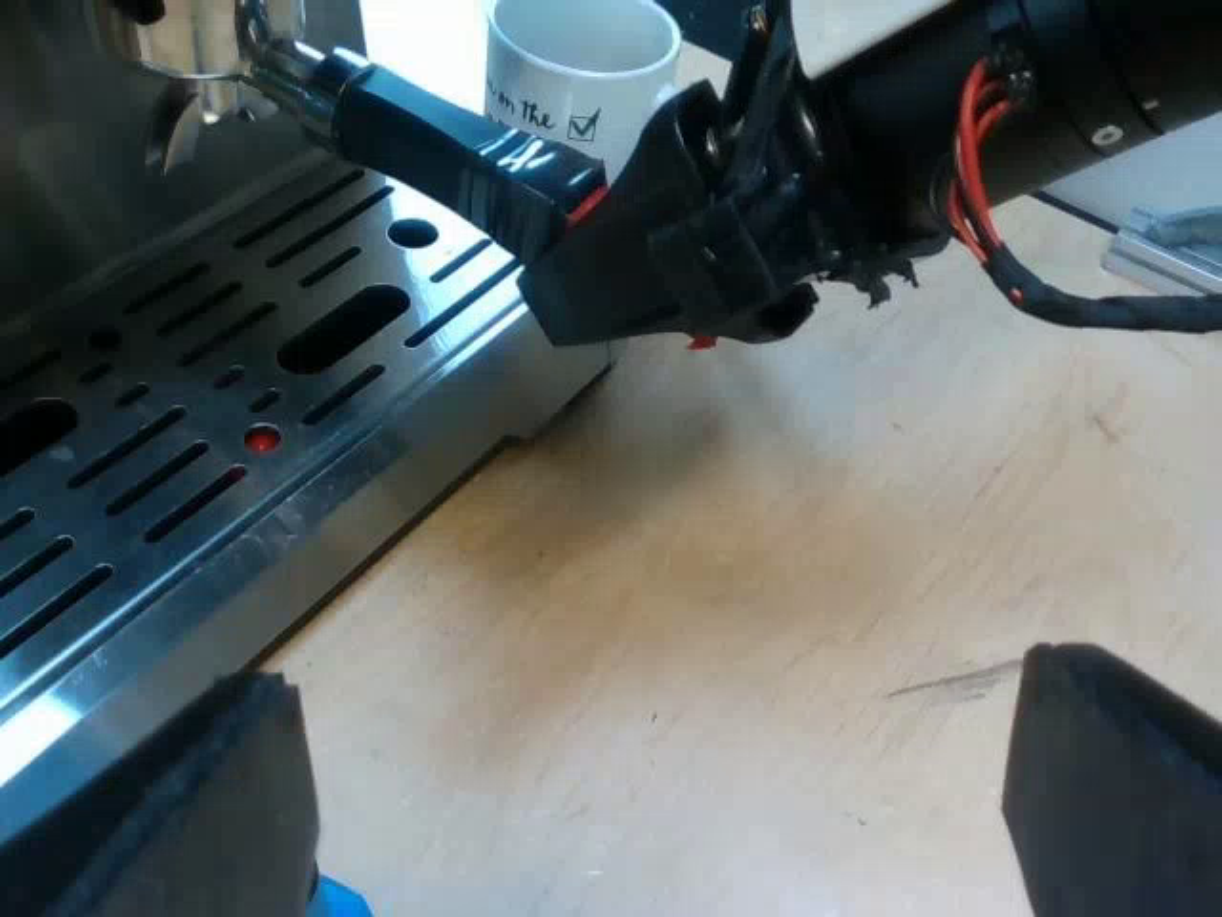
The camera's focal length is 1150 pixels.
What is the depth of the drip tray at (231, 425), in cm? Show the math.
Physical size: about 13.0 cm
Opposite edges: (88, 301), (327, 595)
Size in the image = sqrt((327 - 88)^2 + (595 - 301)^2) = 379 px
Distance = focal length * physical size / size in the image = 1150 * 13.0 / 379 = 39.4 cm
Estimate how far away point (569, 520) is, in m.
0.43
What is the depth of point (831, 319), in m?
0.53
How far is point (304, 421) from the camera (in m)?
0.37
